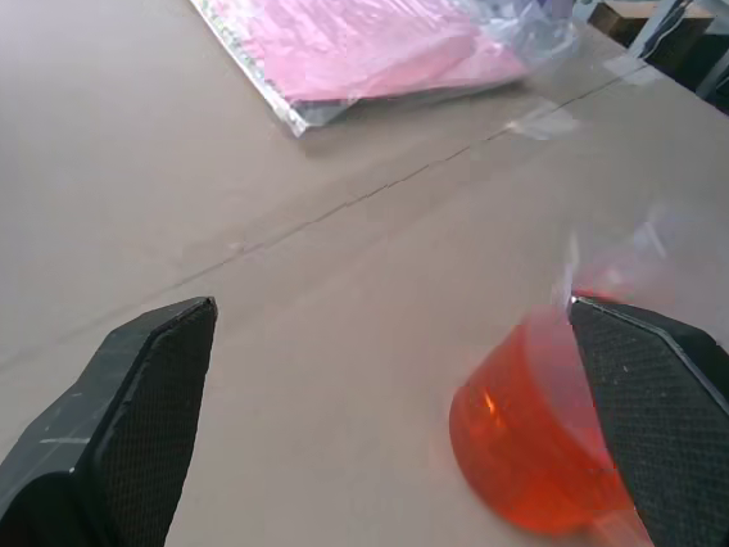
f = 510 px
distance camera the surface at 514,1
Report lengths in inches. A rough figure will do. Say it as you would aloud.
Twenty-three inches
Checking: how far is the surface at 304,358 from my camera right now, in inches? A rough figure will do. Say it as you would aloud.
Ten inches
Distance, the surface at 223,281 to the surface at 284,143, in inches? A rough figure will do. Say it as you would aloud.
Five inches
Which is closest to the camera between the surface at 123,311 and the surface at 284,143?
The surface at 123,311
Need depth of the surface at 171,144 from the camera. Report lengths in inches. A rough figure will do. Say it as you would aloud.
Thirteen inches
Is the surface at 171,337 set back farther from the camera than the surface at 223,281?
No
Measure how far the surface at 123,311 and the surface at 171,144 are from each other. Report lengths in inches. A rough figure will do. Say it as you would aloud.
Five inches
